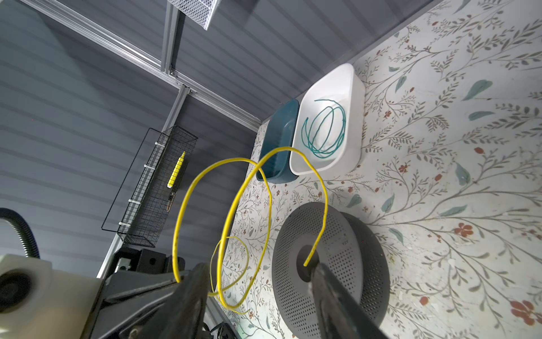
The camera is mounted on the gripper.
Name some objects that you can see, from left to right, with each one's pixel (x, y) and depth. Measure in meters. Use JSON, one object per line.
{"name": "black wire basket", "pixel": [144, 219], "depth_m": 0.686}
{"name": "blue plastic bin", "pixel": [281, 129], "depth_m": 0.684}
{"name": "teal cable", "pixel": [318, 152], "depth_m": 0.474}
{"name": "gray spool", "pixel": [338, 248], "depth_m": 0.282}
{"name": "white plastic bin", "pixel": [341, 85], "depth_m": 0.469}

